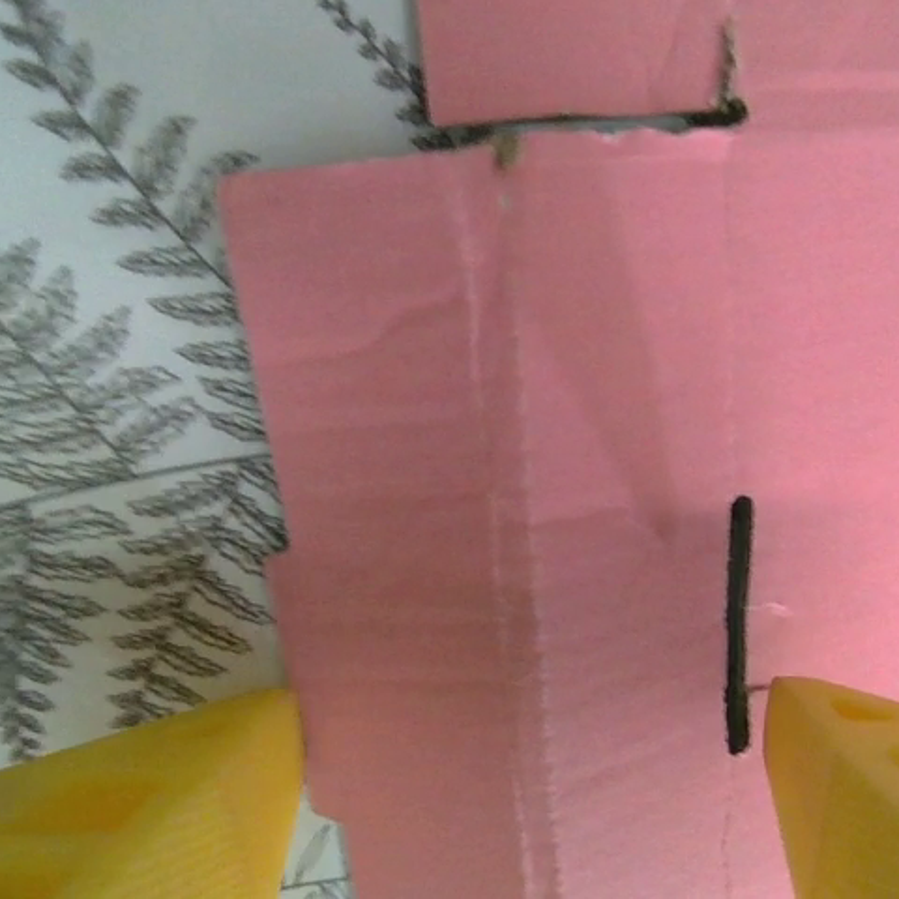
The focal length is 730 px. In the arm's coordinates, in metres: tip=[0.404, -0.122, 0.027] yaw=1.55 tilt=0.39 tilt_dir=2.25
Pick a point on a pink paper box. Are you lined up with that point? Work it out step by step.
Pink paper box: pixel (532, 369)
Going straight down, the gripper lands at: (529, 717)
Gap right in the image: about -0.001 m
Gap up in the image: about 0.045 m
Image right, in the arm's axes = (cos(yaw), sin(yaw)) = (cos(1.55), sin(1.55)) = (0.021, 1.000)
Image up, in the arm's axes = (-sin(yaw), cos(yaw)) = (-1.000, 0.021)
Move = gap right * image right + gap up * image up = -0.001 * (0.021, 1.000) + 0.045 * (-1.000, 0.021) = (-0.045, 0.000) m
Goal = tip + move = (0.404, -0.122) + (-0.045, 0.000) = (0.359, -0.122) m
Length of the move = sqrt((-0.045)^2 + 0.000^2) = 0.045 m
Lined up (within 0.02 m)? 0.045 >= 0.02, so no
